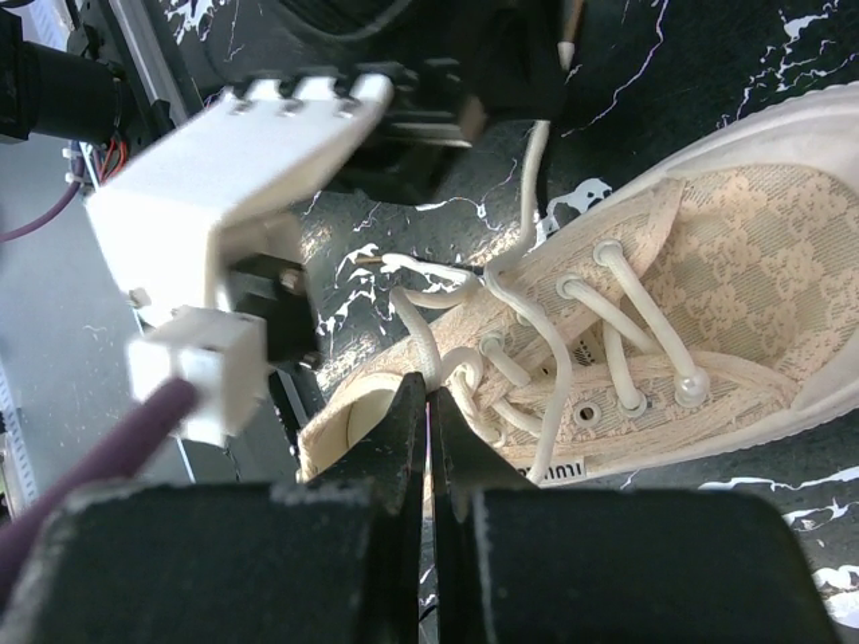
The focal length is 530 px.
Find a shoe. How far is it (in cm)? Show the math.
Location: (699, 294)
Opposite edges: (561, 229), (645, 465)
Size in pixels = sqrt((645 - 561)**2 + (465 - 229)**2) = 251 px
Actual size ~ 8.2 cm
Depth = focal length * actual size / size in pixels = 530 * 8.2 / 251 = 17.3 cm
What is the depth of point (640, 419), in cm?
16.2
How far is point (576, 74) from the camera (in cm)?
21.8
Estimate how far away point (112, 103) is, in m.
0.402
